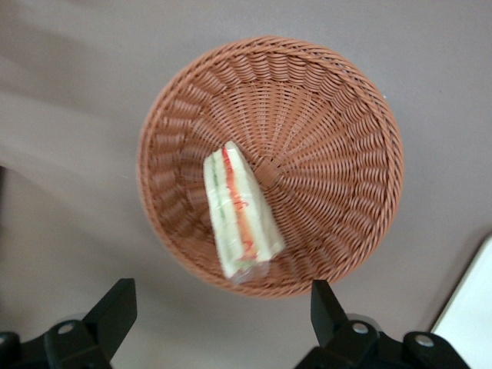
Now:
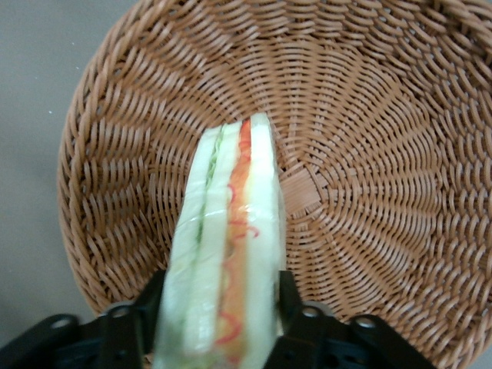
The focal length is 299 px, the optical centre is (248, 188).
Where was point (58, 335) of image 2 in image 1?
on the gripper
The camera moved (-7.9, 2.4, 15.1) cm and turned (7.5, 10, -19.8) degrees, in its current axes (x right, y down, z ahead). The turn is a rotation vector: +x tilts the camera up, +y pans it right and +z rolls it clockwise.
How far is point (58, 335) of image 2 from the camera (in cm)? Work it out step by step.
In image 1: it moves with the camera, so can't triangulate
Estimated depth: about 9.9 cm
